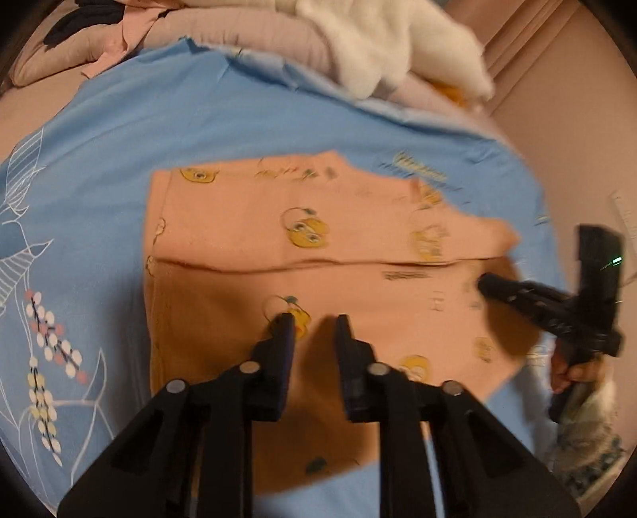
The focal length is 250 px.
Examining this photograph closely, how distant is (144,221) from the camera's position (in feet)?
0.38

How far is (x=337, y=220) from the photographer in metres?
0.16

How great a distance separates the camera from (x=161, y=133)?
142 mm

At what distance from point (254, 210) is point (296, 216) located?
0.085 ft

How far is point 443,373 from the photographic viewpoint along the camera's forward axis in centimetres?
14.6

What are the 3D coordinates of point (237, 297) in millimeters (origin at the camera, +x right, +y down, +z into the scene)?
(-41, 18, 116)

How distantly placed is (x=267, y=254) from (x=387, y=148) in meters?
0.20

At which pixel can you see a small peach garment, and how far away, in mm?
(319, 246), 144 mm

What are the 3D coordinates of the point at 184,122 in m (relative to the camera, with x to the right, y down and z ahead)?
(-0.112, -0.115, 0.155)

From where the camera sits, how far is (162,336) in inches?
3.62

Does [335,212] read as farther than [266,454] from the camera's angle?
Yes

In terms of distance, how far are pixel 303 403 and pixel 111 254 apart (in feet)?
0.43

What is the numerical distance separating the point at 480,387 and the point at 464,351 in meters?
0.04

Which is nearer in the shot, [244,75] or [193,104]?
[193,104]

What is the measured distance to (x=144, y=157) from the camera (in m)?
0.13

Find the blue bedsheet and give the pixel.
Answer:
(119, 131)

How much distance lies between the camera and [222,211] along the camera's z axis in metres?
0.13

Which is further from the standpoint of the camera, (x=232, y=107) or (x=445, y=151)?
(x=445, y=151)

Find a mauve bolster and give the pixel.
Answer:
(246, 28)

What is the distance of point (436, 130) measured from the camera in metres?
0.33

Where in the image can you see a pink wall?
(576, 119)
